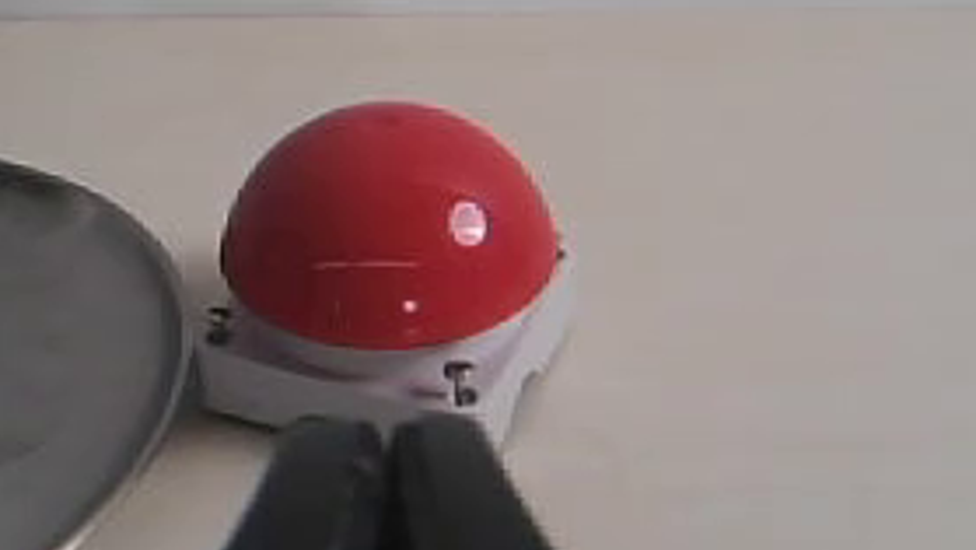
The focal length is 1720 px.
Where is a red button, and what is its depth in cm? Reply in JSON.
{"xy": [386, 229], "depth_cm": 45.0}
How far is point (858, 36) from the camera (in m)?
0.692
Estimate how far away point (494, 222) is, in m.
0.458
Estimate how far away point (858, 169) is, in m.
0.594
